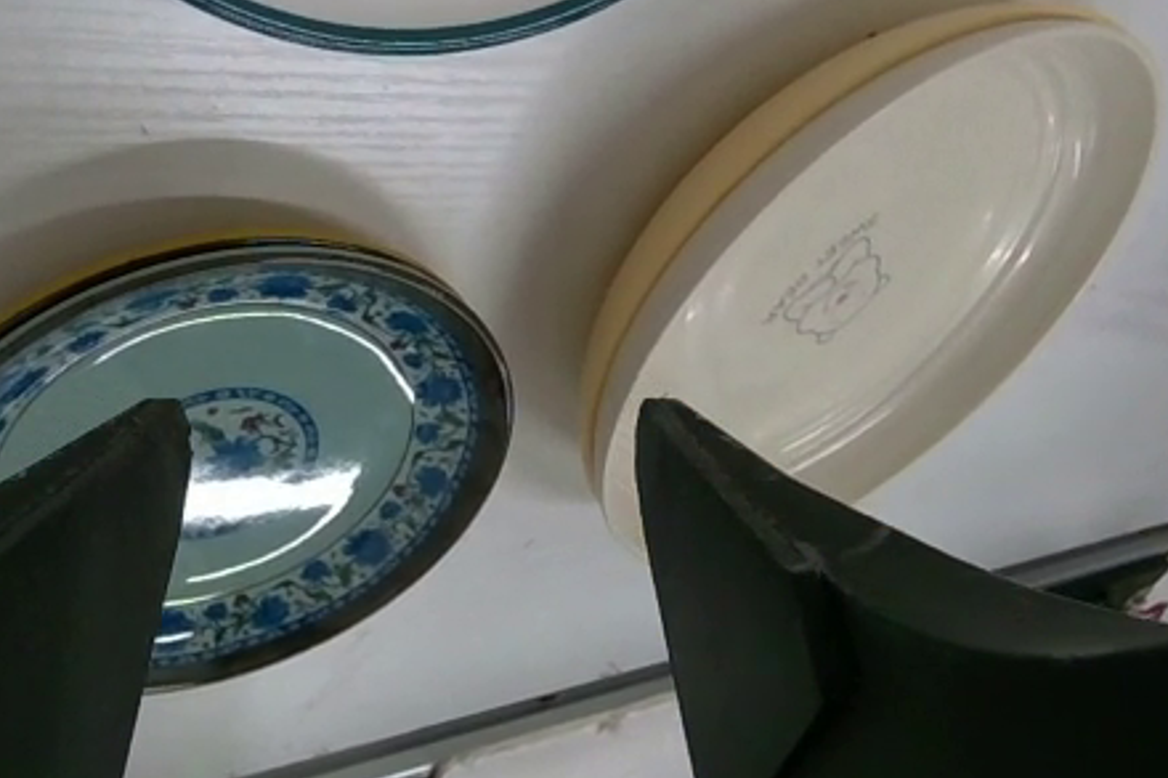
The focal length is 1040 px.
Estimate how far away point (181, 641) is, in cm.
28.9
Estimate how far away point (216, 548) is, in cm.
28.0
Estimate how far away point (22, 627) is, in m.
0.092
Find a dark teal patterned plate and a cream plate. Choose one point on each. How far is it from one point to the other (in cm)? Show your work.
Dark teal patterned plate: at (341, 386), depth ≈ 26.0 cm
Cream plate: at (866, 290), depth ≈ 32.7 cm
Gap across the image ≈ 16.1 cm
Depth gap = 32.7 - 26.0 = 6.7 cm
Total distance = sqrt(gap across the image^2 + depth gap^2) = sqrt(16.1^2 + 6.7^2) = 17.4 cm
